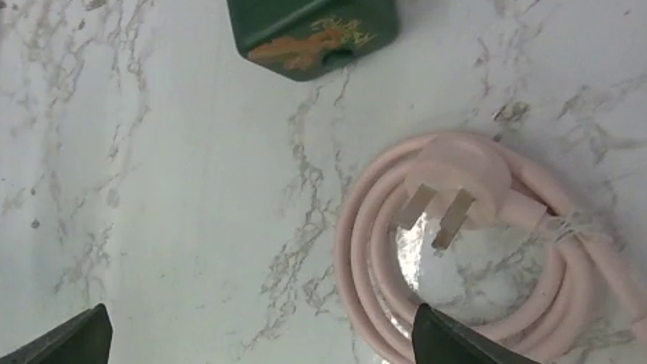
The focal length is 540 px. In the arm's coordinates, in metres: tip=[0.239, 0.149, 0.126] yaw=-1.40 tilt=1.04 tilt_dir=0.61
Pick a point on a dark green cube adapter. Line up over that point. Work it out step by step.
Dark green cube adapter: pixel (311, 2)
Where the gripper would land: (408, 298)
Error right in the picture ≈ -0.014 m
Error up in the picture ≈ 0.114 m
Picture right, in the arm's axes = (cos(yaw), sin(yaw)) = (cos(-1.40), sin(-1.40)) = (0.170, -0.985)
Picture up, in the arm's axes = (-sin(yaw), cos(yaw)) = (0.985, 0.170)
Move = error right × picture right + error up × picture up = -0.014 × (0.170, -0.985) + 0.114 × (0.985, 0.170) = (0.110, 0.033) m
New position = tip + move = (0.239, 0.149) + (0.110, 0.033) = (0.349, 0.182) m
Distance to move = √(0.110² + 0.033²) = 0.115 m
Already lined up (within 0.02 m)? 0.115 ≥ 0.02, so no
